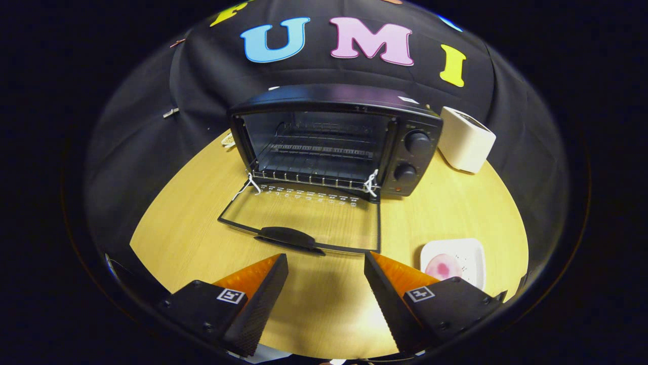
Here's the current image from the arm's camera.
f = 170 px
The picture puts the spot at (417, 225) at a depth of 26.5 centimeters.
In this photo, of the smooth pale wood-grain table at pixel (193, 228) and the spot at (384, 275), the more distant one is the smooth pale wood-grain table at pixel (193, 228).
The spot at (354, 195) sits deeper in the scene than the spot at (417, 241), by 8.1 centimeters.
